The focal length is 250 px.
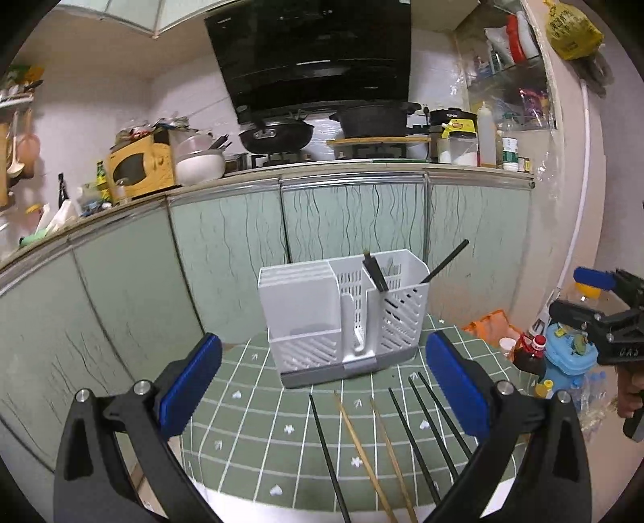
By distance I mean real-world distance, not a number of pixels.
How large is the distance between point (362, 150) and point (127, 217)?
91.8 centimetres

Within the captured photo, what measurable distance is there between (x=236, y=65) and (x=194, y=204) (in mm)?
736

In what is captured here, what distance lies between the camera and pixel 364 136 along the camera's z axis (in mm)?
852

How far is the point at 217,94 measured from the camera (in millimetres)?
1086

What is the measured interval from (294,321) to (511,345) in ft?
2.453

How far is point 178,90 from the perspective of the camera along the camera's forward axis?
1.061 meters

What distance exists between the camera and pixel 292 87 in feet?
3.142

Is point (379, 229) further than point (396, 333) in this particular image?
Yes

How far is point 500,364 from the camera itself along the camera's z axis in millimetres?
342

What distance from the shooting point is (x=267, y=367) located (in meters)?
0.417

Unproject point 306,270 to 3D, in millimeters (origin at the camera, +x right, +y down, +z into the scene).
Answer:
(-23, 3, 352)

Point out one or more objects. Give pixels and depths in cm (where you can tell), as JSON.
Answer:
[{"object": "blue toy", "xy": [564, 354]}, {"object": "white slotted utensil holder", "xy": [342, 314], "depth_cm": 33.7}, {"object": "green grid cloth", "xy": [250, 426], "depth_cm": 29.9}, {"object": "wok", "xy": [278, 134], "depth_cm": 82.7}]

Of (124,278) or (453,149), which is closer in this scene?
(124,278)

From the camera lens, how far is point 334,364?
36.6 cm

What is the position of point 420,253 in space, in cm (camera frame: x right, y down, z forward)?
(32.1, -4.7, 76.6)

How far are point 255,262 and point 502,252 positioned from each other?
0.893m

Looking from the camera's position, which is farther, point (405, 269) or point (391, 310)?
point (405, 269)

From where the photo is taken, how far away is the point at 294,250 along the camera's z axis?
0.807 meters
